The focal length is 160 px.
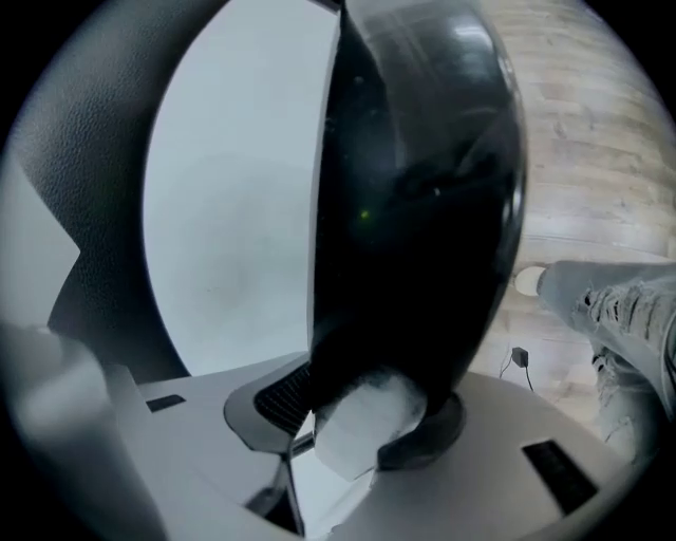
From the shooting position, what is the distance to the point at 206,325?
220 millimetres

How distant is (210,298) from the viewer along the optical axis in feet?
0.738

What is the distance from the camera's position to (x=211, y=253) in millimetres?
221

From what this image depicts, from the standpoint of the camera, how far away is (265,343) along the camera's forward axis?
0.305 metres

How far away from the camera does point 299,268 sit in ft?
1.140

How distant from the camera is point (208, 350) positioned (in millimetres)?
221

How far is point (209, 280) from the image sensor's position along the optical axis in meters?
0.222

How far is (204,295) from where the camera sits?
21.7cm
